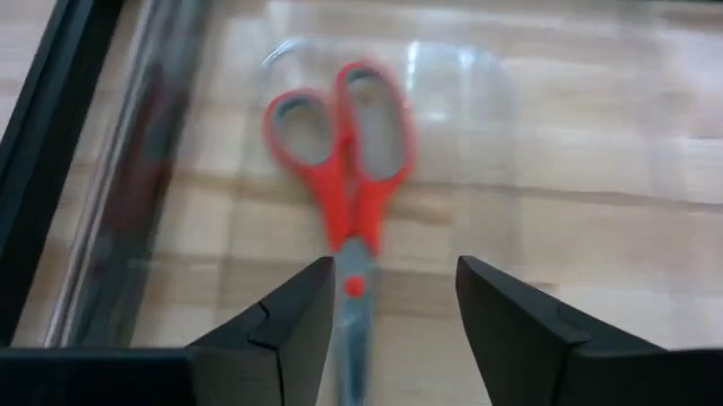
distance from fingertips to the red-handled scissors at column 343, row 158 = 0.090 meters
